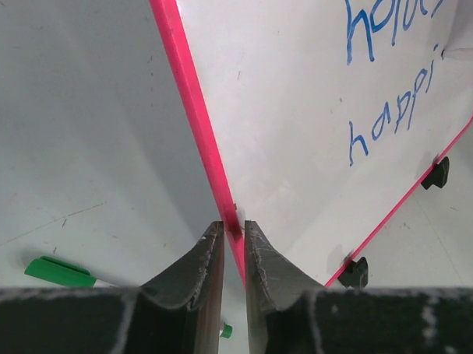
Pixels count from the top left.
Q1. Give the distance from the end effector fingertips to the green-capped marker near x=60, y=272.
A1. approx. 0.161m

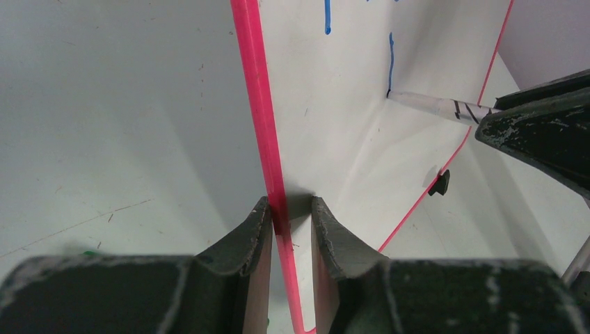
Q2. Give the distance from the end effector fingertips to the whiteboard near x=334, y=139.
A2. approx. 0.038m

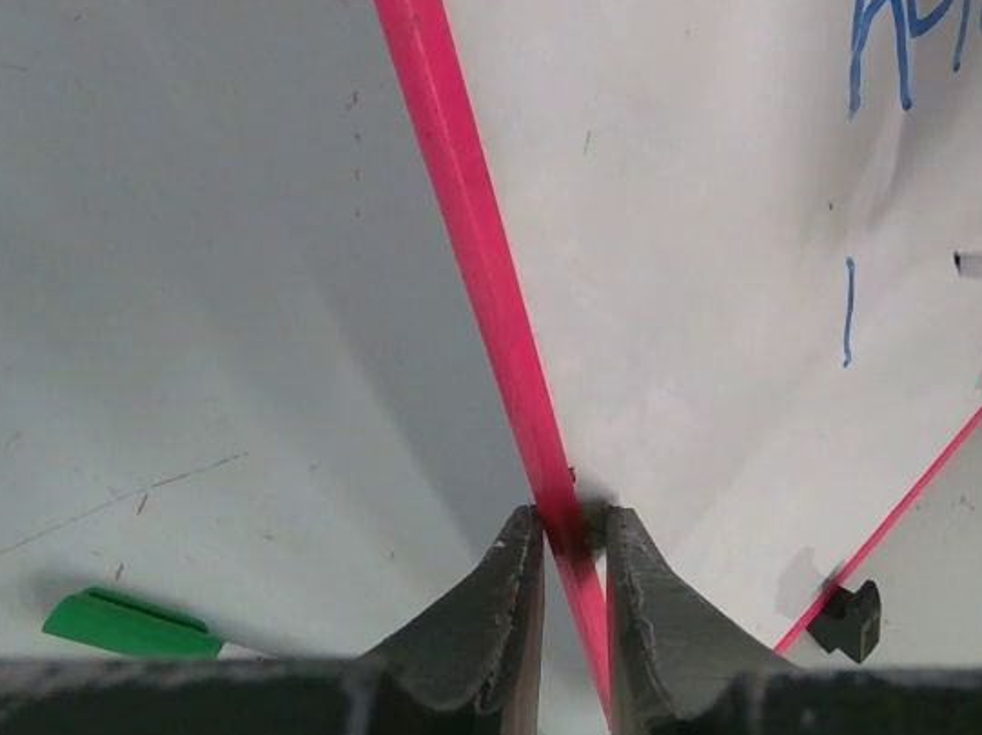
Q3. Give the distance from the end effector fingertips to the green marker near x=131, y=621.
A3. approx. 0.136m

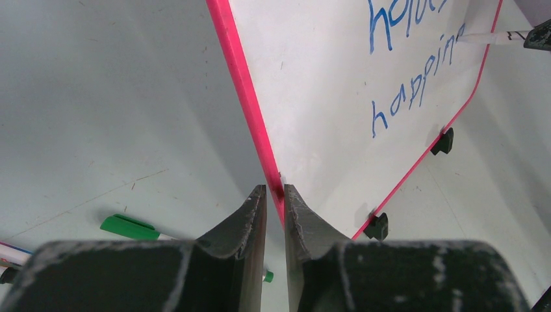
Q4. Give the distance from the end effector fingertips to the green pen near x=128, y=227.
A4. approx. 0.162m

